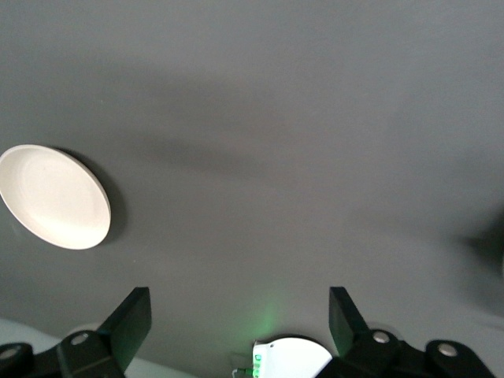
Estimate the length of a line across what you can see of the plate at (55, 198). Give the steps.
Physical span ≈ 20.2 cm
Edge pixels: (8, 149), (100, 242)
Span in the image = √((100 - 8)² + (242 - 149)²) = 131 px
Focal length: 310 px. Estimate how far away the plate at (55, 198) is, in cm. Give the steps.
Depth = focal length · physical span / span in the image = 310 · 20.2 / 131 = 47.8 cm
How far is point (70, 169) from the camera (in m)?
0.488
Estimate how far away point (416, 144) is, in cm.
38.4
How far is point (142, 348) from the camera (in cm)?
72.5
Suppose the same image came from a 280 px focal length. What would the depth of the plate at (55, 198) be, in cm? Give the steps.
Depth = focal length · physical span / span in the image = 280 · 20.2 / 131 = 43.2 cm
